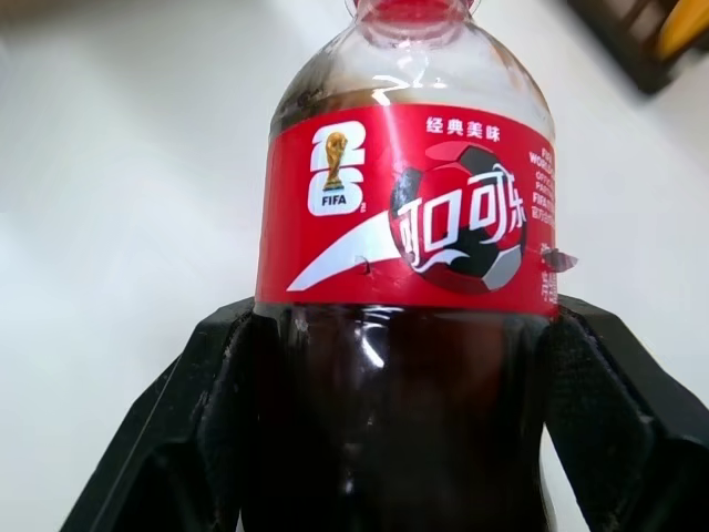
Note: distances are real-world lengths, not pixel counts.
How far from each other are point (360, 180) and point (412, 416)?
38mm

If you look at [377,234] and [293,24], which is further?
[293,24]

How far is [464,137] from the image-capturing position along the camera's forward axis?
72mm

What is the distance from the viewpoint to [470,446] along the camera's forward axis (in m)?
0.068

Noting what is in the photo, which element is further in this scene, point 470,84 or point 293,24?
point 293,24

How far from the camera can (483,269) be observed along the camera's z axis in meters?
0.070

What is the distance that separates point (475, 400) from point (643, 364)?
0.084 ft

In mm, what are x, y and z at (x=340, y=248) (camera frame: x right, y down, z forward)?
(-1, -3, 70)

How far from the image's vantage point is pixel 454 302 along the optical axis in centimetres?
6.8

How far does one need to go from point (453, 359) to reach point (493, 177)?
0.030 meters

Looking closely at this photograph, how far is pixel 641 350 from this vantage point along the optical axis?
68 mm

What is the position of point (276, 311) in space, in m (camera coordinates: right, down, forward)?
(-0.012, 0.008, 0.075)

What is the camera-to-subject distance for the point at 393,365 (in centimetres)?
6.6

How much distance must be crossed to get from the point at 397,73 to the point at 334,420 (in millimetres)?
59

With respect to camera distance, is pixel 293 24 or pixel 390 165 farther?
pixel 293 24

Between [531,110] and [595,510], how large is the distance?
0.069 metres

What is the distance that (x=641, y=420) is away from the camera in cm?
5.9

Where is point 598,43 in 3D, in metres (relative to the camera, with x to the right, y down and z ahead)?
(0.176, -0.157, 0.303)

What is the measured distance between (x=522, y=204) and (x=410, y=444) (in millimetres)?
44

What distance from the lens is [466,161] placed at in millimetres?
71

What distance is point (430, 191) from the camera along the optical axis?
0.069 meters
